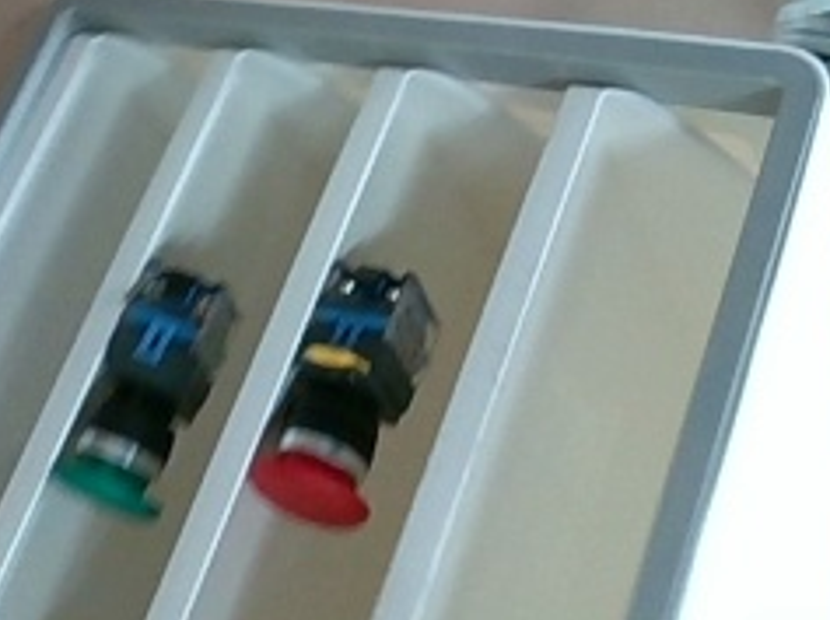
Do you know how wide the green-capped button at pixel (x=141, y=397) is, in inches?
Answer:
Approximately 1.3 inches.
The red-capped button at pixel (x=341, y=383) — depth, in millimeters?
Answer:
Roughly 413 millimeters from the viewpoint.
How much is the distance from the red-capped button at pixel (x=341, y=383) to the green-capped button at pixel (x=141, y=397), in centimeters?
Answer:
It comes to 6.7 centimeters.
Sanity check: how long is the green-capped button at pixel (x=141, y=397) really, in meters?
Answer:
Approximately 0.076 meters.
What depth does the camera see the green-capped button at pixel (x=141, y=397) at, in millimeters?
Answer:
Roughly 434 millimeters from the viewpoint.
